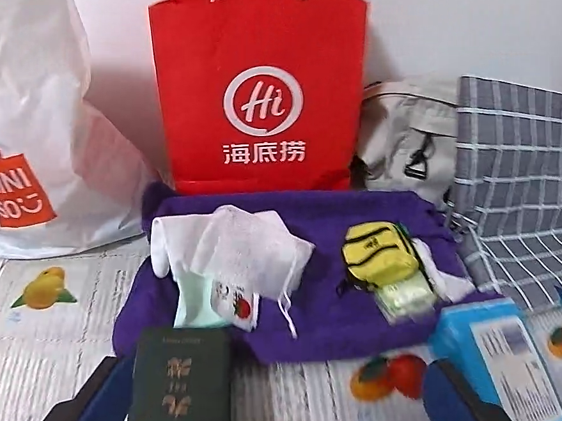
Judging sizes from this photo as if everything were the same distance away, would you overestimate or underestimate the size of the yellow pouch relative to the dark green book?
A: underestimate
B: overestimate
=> A
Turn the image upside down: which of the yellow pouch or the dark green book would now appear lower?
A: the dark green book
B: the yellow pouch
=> B
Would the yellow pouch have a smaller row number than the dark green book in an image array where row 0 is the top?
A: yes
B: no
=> A
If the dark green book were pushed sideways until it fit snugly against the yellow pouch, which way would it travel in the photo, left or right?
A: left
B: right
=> B
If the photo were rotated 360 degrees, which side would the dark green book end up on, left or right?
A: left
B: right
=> A
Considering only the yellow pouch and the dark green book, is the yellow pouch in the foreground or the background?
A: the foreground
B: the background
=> B
